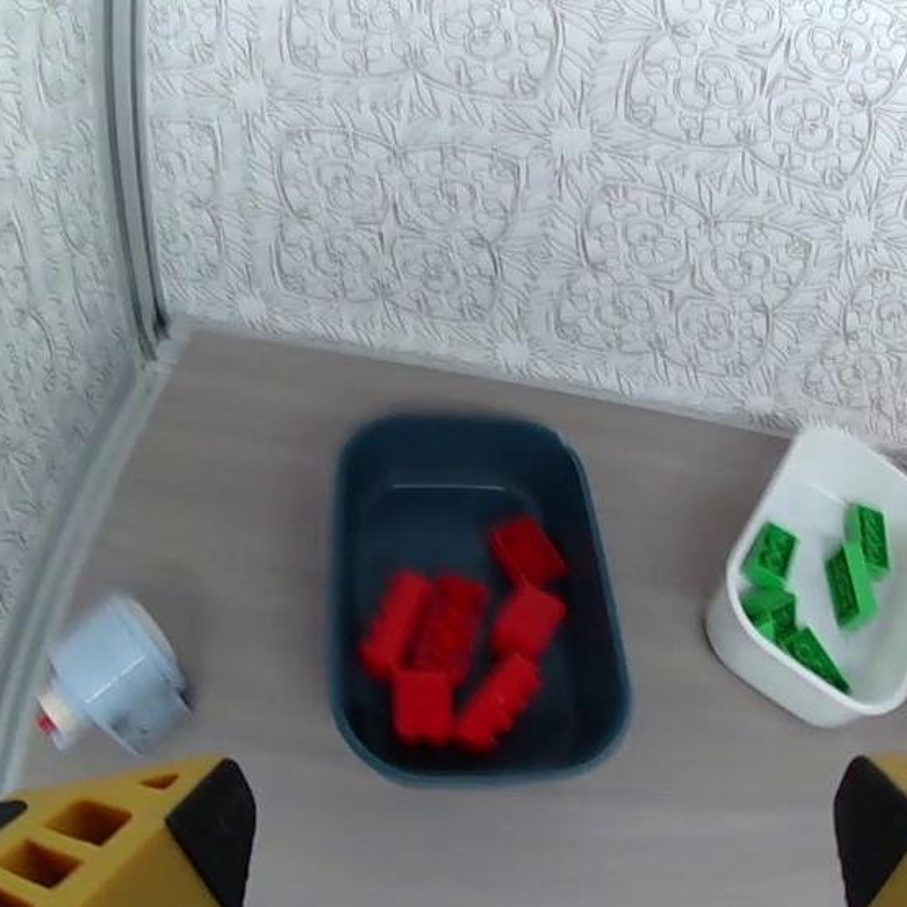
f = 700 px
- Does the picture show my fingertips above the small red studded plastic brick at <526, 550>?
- No.
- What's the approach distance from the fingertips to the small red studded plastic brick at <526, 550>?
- Estimated 33.4 cm.
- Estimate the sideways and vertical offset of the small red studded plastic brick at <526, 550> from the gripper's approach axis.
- It's 0.3 cm right and 17.0 cm down in the gripper's frame.
